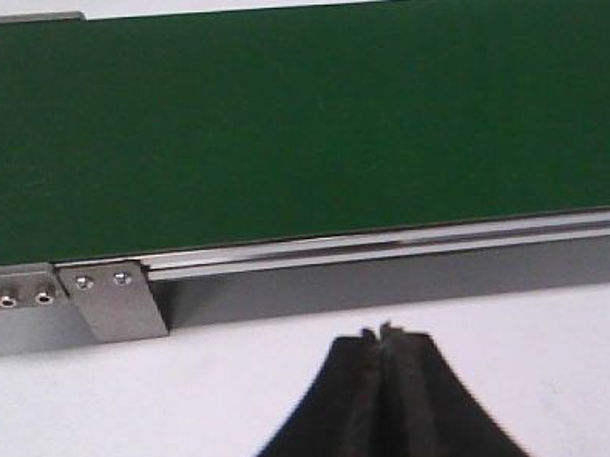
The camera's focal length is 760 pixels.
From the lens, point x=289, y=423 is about 0.09 meters away.
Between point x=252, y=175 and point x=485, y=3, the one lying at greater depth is point x=485, y=3.
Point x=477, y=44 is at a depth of 0.39 meters.
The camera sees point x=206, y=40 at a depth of 0.40 meters.
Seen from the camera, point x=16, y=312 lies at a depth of 0.39 meters.
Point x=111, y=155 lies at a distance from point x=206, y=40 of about 0.08 meters.
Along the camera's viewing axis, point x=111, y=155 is 0.36 meters out.
